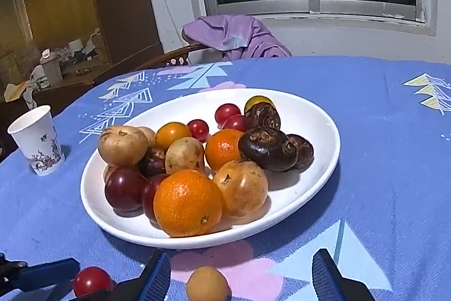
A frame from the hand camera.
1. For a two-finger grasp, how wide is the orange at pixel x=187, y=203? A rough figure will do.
The estimated width of the orange at pixel x=187, y=203 is 5 centimeters.
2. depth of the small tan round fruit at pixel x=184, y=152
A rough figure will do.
As far as I can tell, the small tan round fruit at pixel x=184, y=152 is 24 centimeters from the camera.
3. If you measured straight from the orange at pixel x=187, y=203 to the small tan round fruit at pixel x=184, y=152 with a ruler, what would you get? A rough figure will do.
The 3D distance between the orange at pixel x=187, y=203 and the small tan round fruit at pixel x=184, y=152 comes to 8 centimeters.
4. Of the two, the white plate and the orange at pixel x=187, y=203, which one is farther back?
In terms of distance to the camera, between the white plate and the orange at pixel x=187, y=203 the larger belongs to the white plate.
